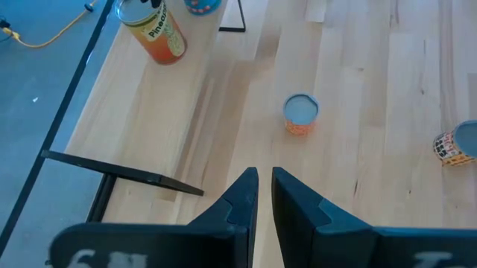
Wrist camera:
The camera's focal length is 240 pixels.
> Suppose a toy car drives from the orange patterned tin at (455,146) straight to the photo's right side. Does it have to cross the middle of the photo?
[A] yes
[B] no
[B]
> Of the two sideways gaps around the orange patterned tin at (455,146), is the gap to the left border the smaller one?
[A] no
[B] yes
[A]
